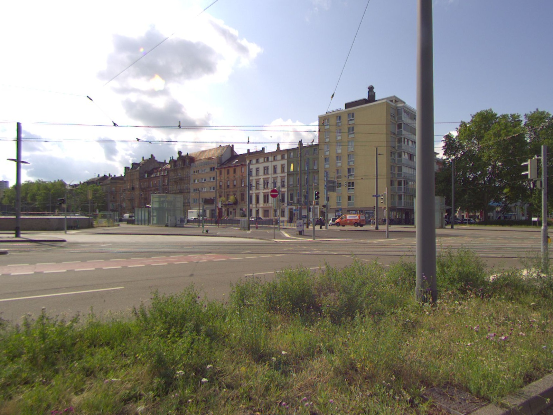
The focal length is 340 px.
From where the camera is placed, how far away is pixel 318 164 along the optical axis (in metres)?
74.6

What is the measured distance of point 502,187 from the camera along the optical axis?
72415 mm

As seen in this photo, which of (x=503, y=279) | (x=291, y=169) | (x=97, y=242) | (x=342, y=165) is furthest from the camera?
(x=291, y=169)

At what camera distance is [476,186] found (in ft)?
212

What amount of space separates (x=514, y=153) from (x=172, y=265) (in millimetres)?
61518

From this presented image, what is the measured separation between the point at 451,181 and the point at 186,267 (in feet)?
212

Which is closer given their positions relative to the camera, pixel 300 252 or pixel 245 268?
pixel 245 268

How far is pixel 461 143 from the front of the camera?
61814mm

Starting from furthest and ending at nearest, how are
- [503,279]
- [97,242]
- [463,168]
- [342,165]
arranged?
[342,165] → [463,168] → [97,242] → [503,279]

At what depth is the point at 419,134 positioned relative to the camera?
518 centimetres

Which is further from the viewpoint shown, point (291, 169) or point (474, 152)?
point (291, 169)

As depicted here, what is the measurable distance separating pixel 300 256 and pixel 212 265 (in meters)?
3.66

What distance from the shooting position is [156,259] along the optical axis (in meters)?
11.4

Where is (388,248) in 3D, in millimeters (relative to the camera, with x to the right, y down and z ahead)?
(4935, 1762, 15028)

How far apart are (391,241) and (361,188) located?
49.6 metres

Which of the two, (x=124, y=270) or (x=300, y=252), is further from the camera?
(x=300, y=252)

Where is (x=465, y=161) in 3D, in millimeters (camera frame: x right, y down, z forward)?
(38134, -8846, 68665)

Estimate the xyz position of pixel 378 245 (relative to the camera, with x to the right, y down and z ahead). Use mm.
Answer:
(5013, 1804, 16729)

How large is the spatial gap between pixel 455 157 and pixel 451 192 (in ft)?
44.4

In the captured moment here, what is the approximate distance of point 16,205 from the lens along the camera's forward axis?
21816mm

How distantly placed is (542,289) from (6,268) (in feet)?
40.6

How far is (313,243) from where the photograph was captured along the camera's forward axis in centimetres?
1791

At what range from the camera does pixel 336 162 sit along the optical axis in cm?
7200
